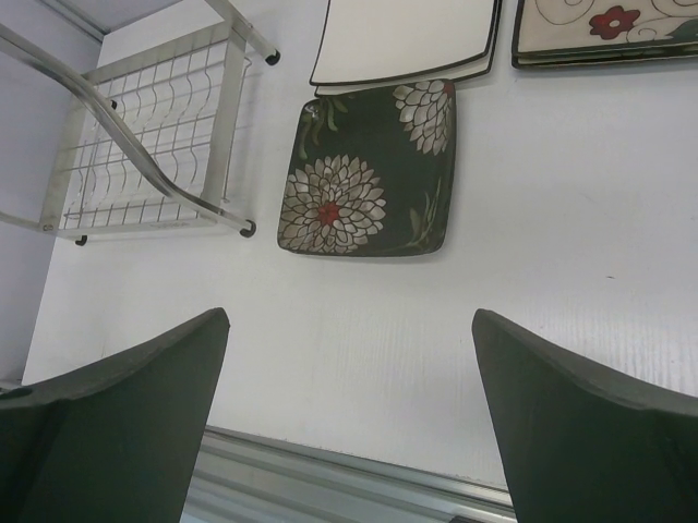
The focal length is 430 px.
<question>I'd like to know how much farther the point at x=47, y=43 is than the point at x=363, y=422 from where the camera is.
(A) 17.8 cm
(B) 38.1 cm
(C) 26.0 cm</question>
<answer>B</answer>
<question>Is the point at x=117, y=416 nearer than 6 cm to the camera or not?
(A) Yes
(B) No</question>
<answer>B</answer>
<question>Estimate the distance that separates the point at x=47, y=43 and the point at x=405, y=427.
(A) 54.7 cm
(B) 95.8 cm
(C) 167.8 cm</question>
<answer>B</answer>
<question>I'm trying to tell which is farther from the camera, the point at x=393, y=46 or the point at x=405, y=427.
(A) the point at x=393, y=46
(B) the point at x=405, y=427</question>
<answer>A</answer>
